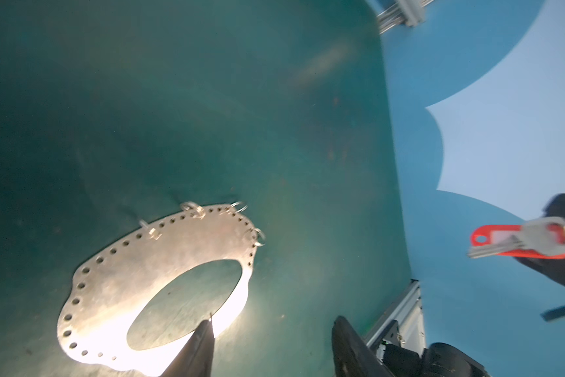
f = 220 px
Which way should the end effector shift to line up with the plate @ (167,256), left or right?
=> left
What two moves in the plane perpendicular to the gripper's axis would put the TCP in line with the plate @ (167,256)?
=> left 3.5 inches and down 1.4 inches
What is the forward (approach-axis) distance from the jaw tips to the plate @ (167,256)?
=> 3.5 inches
